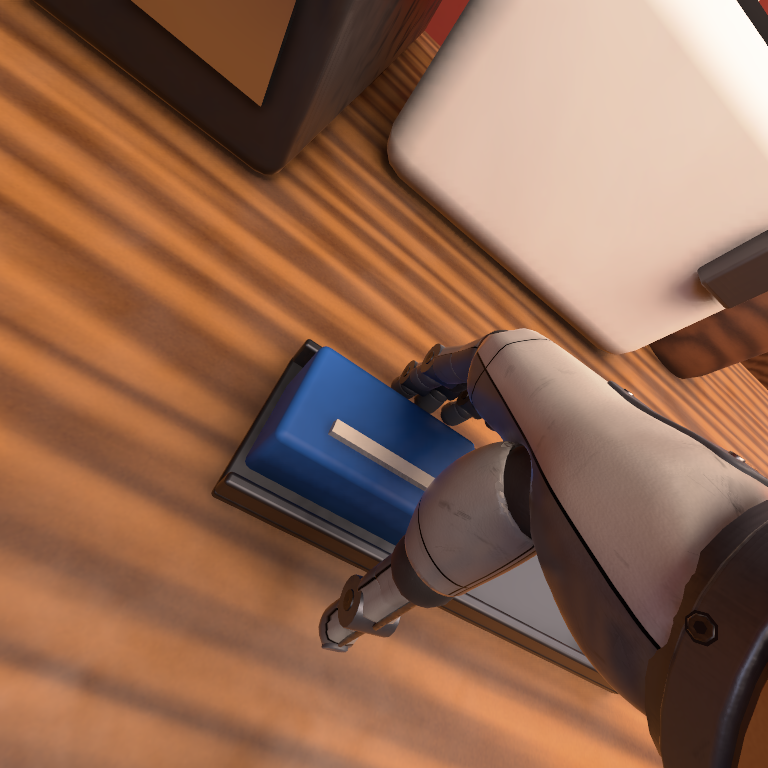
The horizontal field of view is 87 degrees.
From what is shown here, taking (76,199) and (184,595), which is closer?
(184,595)

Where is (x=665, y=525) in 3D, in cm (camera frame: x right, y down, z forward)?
(4.5, 2.3, 6.4)

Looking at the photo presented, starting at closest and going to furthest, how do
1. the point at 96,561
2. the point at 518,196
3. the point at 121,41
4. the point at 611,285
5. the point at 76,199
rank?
the point at 96,561
the point at 76,199
the point at 121,41
the point at 518,196
the point at 611,285

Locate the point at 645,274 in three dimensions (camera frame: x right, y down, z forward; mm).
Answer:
(231, -97, 354)

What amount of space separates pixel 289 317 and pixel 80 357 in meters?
0.105

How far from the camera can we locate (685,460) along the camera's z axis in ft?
0.231

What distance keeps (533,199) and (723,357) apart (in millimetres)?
364

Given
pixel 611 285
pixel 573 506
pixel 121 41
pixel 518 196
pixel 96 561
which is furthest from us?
pixel 611 285

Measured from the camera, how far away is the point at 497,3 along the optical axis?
0.255 meters

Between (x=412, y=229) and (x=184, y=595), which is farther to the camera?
(x=412, y=229)

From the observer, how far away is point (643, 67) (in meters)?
0.255

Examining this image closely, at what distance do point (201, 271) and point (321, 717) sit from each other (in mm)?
222

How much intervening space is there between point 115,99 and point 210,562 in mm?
268

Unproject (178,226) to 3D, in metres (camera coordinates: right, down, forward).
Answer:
(-0.116, -0.089, 0.226)

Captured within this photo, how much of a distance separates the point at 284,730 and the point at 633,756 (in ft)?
0.757

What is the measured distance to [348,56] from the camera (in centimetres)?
25.0

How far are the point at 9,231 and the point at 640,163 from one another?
38.4 centimetres

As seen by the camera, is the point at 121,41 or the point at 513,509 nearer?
the point at 513,509

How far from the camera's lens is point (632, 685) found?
64 mm

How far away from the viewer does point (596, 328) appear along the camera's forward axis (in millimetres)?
411

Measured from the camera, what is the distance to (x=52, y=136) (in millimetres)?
208

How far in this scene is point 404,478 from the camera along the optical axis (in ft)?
0.568

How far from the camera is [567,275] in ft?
1.233
